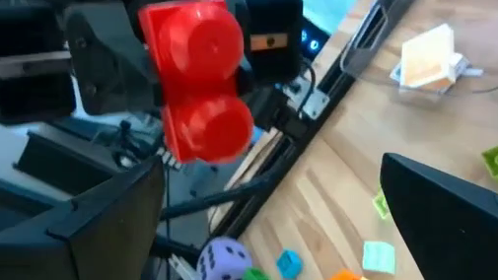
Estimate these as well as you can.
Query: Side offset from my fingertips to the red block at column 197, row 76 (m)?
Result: 0.029 to the left
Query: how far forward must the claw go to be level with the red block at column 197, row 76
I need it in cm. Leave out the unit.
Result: 1.4
